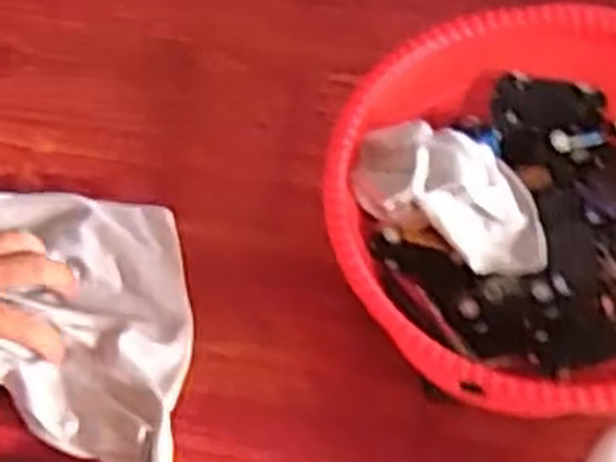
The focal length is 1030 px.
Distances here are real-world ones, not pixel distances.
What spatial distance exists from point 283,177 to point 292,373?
13.4cm

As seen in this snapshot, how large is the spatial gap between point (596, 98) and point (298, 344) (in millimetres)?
231

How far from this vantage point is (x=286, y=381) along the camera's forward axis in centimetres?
62.5

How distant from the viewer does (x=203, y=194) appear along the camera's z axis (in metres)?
0.675

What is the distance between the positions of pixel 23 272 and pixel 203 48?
22.4 cm

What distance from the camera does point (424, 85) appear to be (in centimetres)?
63.2

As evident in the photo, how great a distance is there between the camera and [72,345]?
616 mm

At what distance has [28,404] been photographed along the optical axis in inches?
23.26

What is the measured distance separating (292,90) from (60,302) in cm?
22.0

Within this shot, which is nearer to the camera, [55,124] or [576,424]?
[576,424]

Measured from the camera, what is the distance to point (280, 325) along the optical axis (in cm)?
64.0

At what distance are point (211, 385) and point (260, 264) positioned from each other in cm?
8.4

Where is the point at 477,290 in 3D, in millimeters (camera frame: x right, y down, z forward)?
(93, 32, 592)

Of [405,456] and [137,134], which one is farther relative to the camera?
[137,134]

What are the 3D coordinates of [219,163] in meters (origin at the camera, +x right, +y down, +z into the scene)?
(-0.059, -0.045, 0.685)

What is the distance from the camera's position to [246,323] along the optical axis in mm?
641

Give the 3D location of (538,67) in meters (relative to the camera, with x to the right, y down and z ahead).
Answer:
(0.137, -0.099, 0.641)

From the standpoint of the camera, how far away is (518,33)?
2.073ft

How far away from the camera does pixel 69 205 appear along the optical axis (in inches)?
25.64

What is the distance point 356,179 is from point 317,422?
5.72 inches

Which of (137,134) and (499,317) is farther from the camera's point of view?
(137,134)
